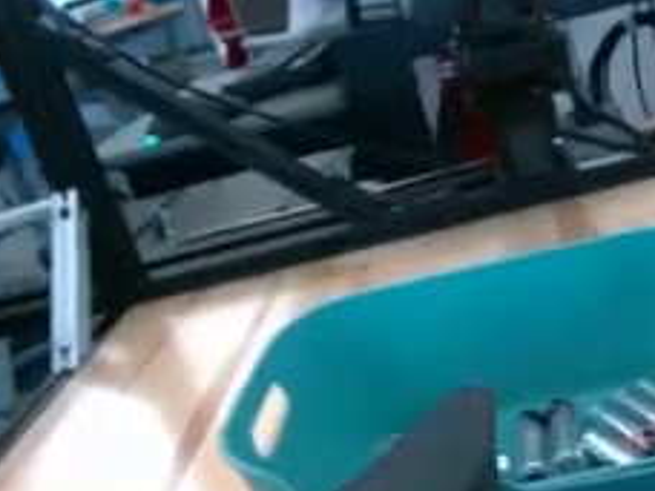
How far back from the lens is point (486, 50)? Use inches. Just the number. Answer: 27.5
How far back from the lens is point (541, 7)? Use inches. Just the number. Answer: 21.6
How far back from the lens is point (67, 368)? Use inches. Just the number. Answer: 28.9
